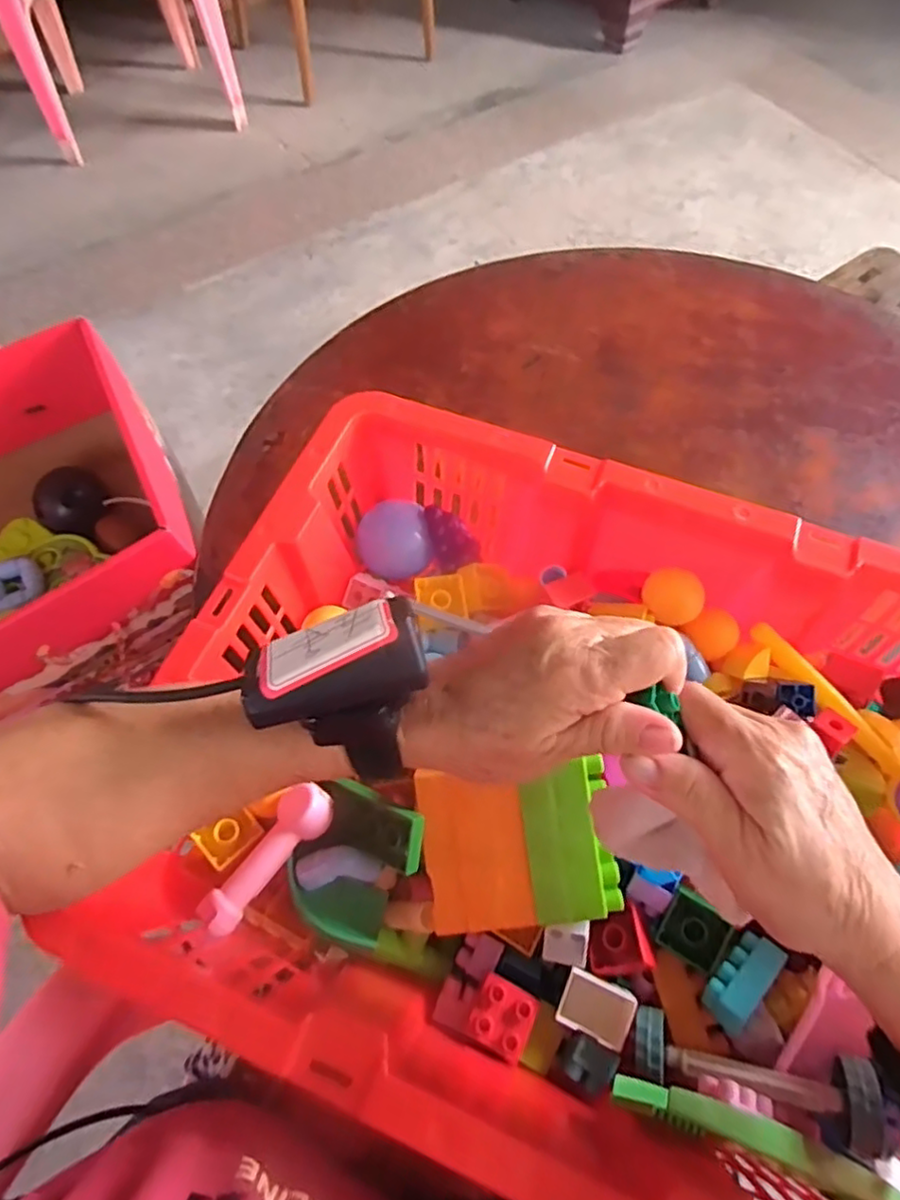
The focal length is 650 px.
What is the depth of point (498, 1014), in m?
0.341
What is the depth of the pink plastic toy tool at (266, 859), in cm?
36.2
